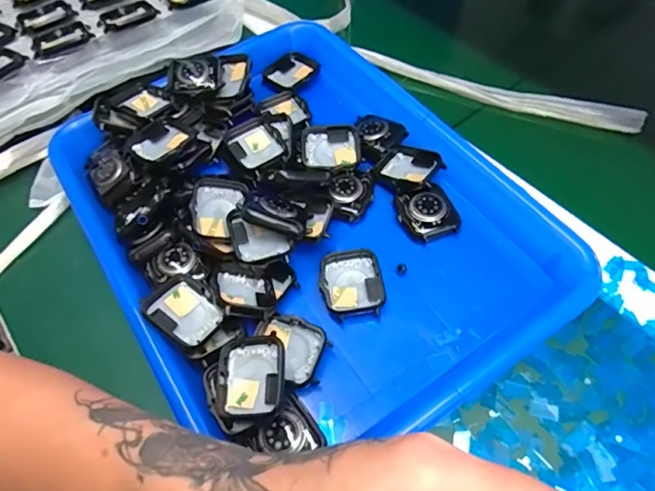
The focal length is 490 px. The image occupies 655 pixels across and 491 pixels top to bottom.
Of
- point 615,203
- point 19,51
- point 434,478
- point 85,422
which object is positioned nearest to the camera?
point 434,478

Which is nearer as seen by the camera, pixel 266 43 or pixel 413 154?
pixel 413 154

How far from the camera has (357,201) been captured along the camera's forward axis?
1.118 feet

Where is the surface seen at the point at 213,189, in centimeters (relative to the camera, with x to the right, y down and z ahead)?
(-7.7, -3.8, 32.9)

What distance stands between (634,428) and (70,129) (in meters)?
0.424

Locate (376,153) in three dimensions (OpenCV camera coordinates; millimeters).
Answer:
(36, -67, 358)

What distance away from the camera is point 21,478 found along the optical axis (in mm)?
220

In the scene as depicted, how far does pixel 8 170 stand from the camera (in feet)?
1.233

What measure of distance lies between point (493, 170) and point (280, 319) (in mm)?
192

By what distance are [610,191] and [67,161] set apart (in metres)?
0.517

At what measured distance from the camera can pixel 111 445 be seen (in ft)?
0.642

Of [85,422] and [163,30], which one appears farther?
[163,30]

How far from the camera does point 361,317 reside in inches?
11.71

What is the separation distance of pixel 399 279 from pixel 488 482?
175 millimetres

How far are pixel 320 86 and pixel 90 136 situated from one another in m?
0.190

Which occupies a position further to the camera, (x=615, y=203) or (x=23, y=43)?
(x=615, y=203)

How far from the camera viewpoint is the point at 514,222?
1.080 ft

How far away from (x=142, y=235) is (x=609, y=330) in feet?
0.970

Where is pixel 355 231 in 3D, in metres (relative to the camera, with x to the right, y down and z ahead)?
(0.020, -0.010, 0.343)

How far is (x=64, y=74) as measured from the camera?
39.4 centimetres

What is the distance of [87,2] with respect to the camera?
0.431m

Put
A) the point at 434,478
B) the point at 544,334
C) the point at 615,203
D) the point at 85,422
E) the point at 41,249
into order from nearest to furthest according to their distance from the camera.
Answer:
the point at 434,478 → the point at 85,422 → the point at 544,334 → the point at 41,249 → the point at 615,203

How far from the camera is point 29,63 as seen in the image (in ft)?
1.258
